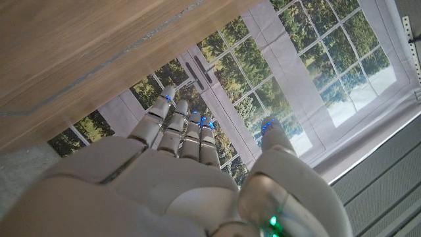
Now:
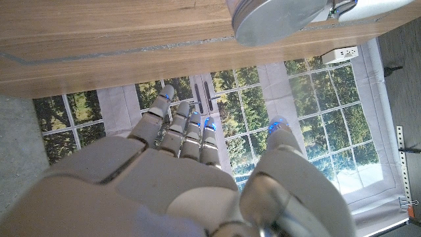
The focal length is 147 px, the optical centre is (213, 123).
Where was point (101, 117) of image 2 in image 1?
[114, 132]
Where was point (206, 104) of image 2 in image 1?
[204, 78]
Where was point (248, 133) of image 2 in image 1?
[253, 90]
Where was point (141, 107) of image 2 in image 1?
[145, 108]
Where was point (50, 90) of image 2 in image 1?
[57, 128]
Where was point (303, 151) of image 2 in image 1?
[311, 85]
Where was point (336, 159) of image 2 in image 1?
[346, 80]
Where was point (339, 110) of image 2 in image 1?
[339, 27]
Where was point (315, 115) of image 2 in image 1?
[315, 43]
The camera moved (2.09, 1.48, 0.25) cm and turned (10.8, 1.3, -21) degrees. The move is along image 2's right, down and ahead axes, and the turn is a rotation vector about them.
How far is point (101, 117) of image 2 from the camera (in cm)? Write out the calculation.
Match in image 1: (114, 132)
Lens distortion: small
Without the rotation = (114, 132) rotated by (-10.8, -1.3, 21) degrees = (107, 122)
Shift in x = 107 − 101 = 6 px, too small to triangulate
Depth by eye ≈ 58.4 cm
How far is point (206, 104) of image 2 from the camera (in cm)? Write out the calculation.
Match in image 1: (204, 78)
Lens distortion: small
Without the rotation = (204, 78) rotated by (-10.8, -1.3, 21) degrees = (212, 106)
Shift in x = 212 − 206 = 6 px, too small to triangulate
Depth by eye ≈ 64.2 cm
